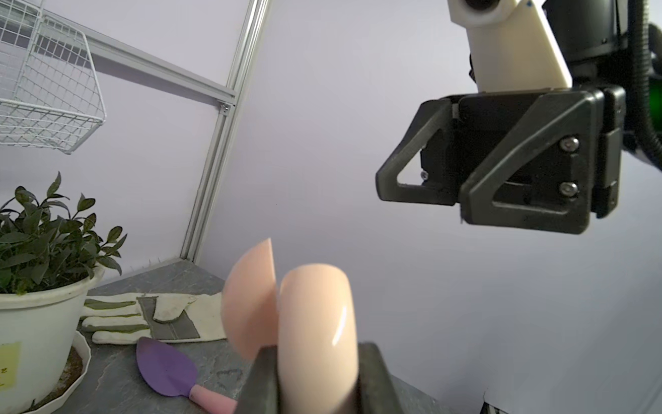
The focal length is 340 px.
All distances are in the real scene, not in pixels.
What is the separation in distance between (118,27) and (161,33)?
0.087 meters

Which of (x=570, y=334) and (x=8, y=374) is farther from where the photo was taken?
(x=570, y=334)

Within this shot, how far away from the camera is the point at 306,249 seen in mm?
801

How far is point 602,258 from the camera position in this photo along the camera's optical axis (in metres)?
0.652

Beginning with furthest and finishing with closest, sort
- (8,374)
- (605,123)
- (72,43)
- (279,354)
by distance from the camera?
(72,43) > (8,374) > (605,123) > (279,354)

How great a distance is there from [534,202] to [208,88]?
67.5 cm

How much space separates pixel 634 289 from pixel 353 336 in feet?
2.538

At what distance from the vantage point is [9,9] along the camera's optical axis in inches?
13.43

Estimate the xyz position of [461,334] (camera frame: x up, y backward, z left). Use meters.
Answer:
(-0.235, -0.728, -0.261)

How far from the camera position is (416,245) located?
0.736m

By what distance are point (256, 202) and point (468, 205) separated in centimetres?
72.0

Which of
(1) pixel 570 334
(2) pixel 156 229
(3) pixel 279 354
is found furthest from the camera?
(2) pixel 156 229

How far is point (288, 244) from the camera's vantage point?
81.3 centimetres

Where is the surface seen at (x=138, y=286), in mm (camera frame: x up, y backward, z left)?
(-141, -642, 369)

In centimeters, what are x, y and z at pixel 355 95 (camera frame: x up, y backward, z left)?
(23.3, -74.3, -5.4)

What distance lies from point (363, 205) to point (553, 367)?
45.1 centimetres

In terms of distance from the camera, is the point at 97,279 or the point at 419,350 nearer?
the point at 97,279

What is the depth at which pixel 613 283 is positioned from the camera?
2.142 feet

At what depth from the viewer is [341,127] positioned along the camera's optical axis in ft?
2.483

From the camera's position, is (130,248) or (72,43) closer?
(72,43)

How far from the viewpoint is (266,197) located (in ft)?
2.686

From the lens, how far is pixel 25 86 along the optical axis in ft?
1.276

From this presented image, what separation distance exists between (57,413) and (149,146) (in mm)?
422
